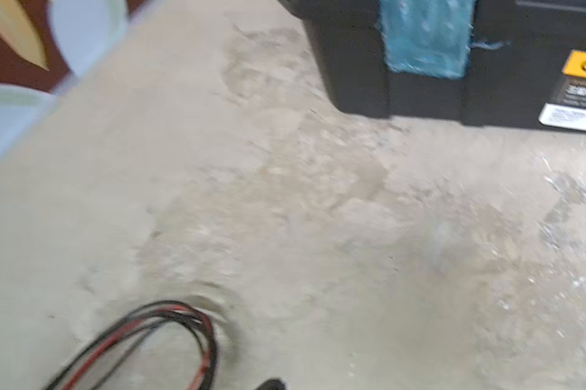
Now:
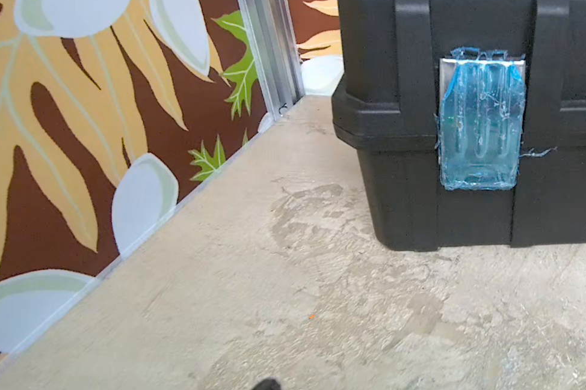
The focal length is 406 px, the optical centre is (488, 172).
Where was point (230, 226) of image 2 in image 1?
[179, 63]
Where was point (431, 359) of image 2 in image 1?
[370, 223]
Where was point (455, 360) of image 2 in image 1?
[391, 226]
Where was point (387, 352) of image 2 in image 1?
[330, 212]
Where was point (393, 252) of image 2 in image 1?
[345, 114]
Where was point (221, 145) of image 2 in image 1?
out of view
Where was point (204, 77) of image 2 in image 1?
out of view
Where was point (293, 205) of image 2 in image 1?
[246, 47]
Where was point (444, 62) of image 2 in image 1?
out of view
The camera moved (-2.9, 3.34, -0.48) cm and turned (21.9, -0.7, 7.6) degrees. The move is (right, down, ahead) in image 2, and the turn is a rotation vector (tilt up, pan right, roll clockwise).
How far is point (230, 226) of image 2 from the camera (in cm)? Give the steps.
Match in image 1: (179, 63)
Lens distortion: small, but non-square pixels can throw off triangulation
Depth ≈ 30.9 cm
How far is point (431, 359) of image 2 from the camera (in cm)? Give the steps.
Match in image 1: (370, 223)
Lens distortion: small, but non-square pixels can throw off triangulation
Depth ≈ 23.0 cm
